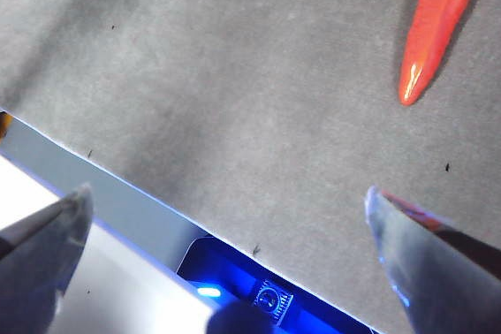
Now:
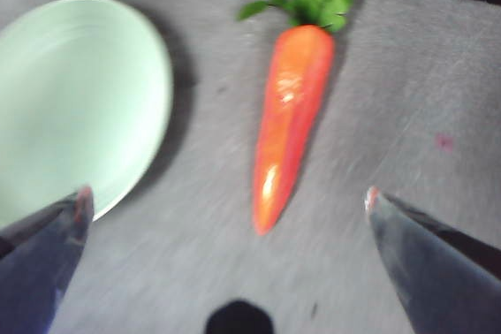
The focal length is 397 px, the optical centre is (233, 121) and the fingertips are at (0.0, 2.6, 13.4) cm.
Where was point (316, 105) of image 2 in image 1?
[466, 2]
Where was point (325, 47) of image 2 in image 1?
out of view
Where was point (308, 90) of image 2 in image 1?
out of view
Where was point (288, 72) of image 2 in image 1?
out of view
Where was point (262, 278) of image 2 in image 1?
[403, 139]
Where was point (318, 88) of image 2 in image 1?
out of view
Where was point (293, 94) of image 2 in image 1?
out of view
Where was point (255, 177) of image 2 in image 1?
[404, 59]
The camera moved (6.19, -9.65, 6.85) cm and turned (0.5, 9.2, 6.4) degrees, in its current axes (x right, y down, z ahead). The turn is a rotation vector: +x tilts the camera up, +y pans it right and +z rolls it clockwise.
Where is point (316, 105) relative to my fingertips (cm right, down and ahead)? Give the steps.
In image 1: (466, 2)
Lens distortion: small
Without the rotation = (466, 2) rotated by (-0.5, -9.2, -6.4) degrees = (374, -6)
Parallax in y = -6 - 105 = -111 px
Pixels from centre = -6 - 121 = -127 px
Depth = (focal length * move down - pixels from centre * move ahead) / parallax = (397 * (-9.65) - (-127) * 6.85) / (-111) = (-3831.05 - (-869.95)) / (-111) = -2961.1 / (-111) = 26.7 cm
Right of the camera = (x - centre x) * depth / focal length = (316 - 233) * 26.7 / 397 = 5.6 cm
Down from the camera = (y - centre y) * depth / focal length = (105 - 121) * 26.7 / 397 = -1.1 cm
Offset = (right, down, depth) - fingertips = (5.6, -1.1, 26.7) - (0.0, 2.6, 13.4) = (5.6, -3.7, 13.3) cm
Between the fingers? no
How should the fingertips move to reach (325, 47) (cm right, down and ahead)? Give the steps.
In image 1: out of view, so can't triangulate
Depth: about 26.3 cm
Right of the camera = (x - centre x) * depth / focal length = (325 - 233) * 26.3 / 397 = 6.1 cm
Down from the camera = (y - centre y) * depth / focal length = (47 - 121) * 26.3 / 397 = -4.9 cm
Offset = (right, down, depth) - fingertips = (6.1, -4.9, 26.3) - (0.0, 2.6, 13.4) = (6.1, -7.5, 12.9) cm
Between the fingers? no
